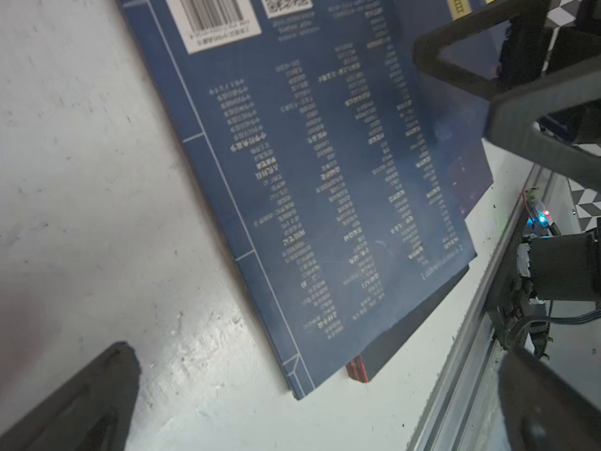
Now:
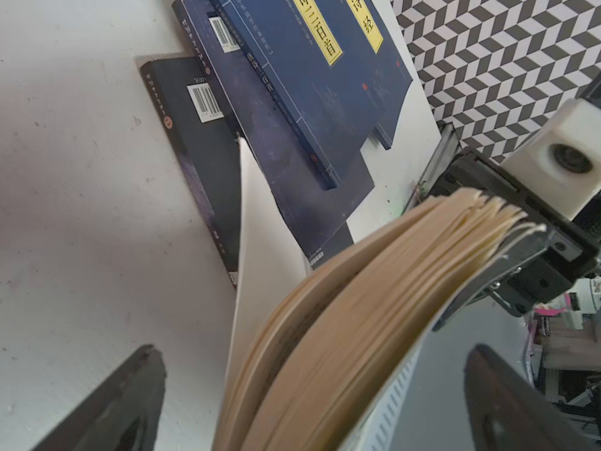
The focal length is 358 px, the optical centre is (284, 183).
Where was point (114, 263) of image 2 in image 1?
[179, 224]
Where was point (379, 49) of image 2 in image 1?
hidden
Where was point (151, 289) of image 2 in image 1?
[226, 271]
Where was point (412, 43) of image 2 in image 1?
hidden
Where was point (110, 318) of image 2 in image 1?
[167, 307]
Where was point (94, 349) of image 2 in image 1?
[142, 352]
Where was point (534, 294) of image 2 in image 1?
moved
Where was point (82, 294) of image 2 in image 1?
[131, 263]
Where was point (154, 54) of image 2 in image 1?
out of view
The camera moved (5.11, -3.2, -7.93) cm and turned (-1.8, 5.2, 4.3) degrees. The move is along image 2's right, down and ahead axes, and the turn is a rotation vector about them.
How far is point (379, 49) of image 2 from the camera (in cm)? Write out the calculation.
Match in image 1: hidden, so can't triangulate
Depth ≈ 48.3 cm
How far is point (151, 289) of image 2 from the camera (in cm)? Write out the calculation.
Match in image 1: (226, 271)
Lens distortion: small, but non-square pixels can throw off triangulation
Depth ≈ 23.9 cm
